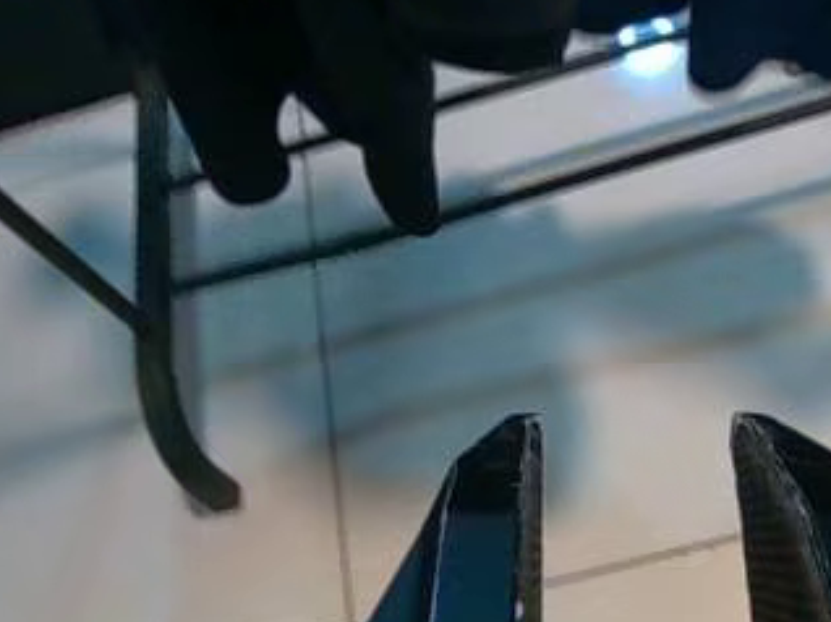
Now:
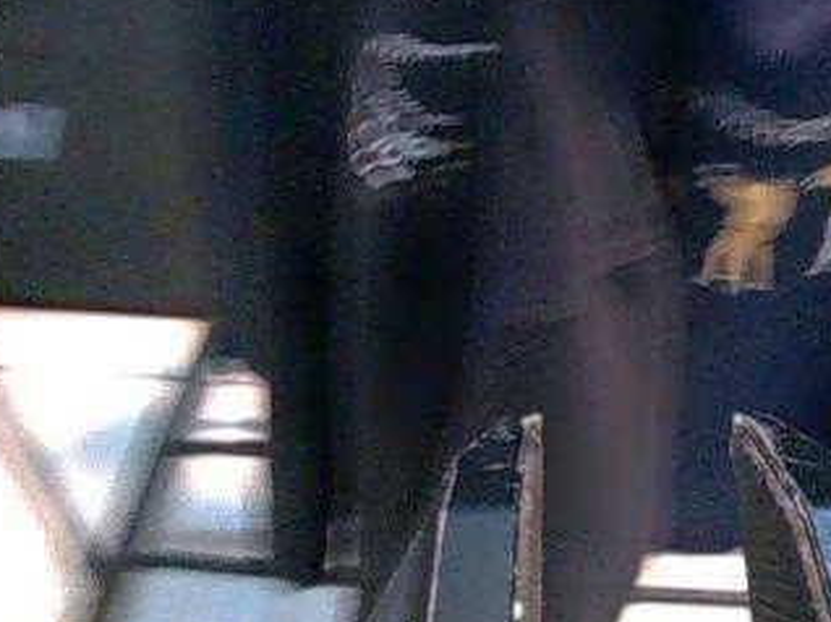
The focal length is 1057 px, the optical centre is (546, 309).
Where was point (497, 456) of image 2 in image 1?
on the gripper
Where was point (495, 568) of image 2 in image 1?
on the gripper
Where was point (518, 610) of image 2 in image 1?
on the gripper
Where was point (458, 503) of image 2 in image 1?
on the gripper
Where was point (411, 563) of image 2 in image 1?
on the gripper
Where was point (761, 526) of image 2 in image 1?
on the gripper
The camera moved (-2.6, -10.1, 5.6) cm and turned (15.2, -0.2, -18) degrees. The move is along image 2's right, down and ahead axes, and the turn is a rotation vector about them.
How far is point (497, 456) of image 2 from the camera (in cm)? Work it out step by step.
Same point in image 1: it moves with the camera, so can't triangulate
Depth ≈ 9.9 cm
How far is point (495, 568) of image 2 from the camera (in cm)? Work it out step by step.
Same point in image 1: it moves with the camera, so can't triangulate
Depth ≈ 8.2 cm
